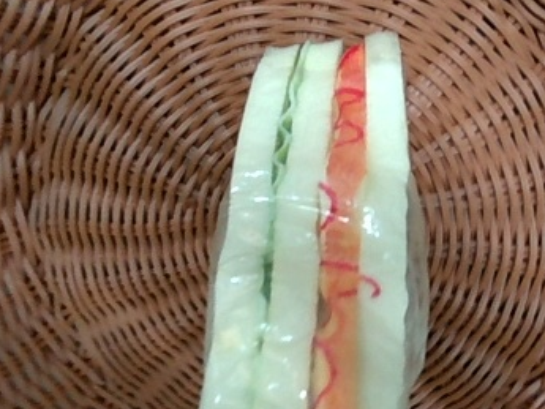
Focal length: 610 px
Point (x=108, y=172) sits 24.3 cm from the camera.
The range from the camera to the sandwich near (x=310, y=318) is 15.1 cm.
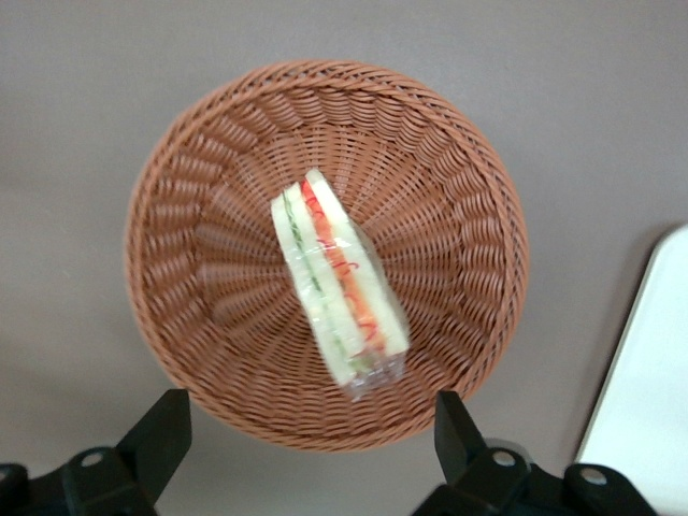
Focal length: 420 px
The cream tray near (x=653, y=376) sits 37.0 cm from the camera.
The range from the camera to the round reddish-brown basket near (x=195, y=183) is 31.7 cm.
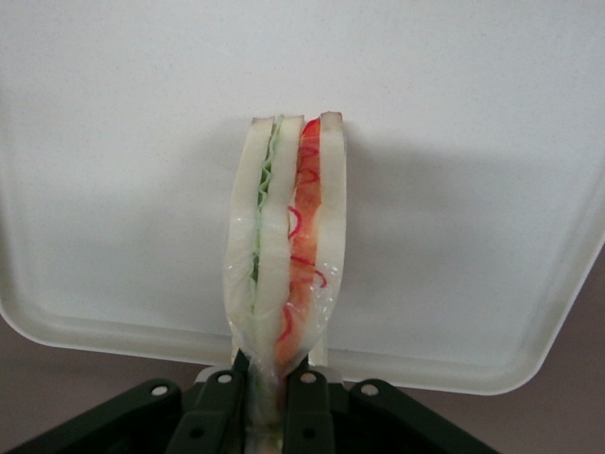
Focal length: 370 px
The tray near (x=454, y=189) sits 22.1 cm from the camera.
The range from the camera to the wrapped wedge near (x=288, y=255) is 12.6 cm.
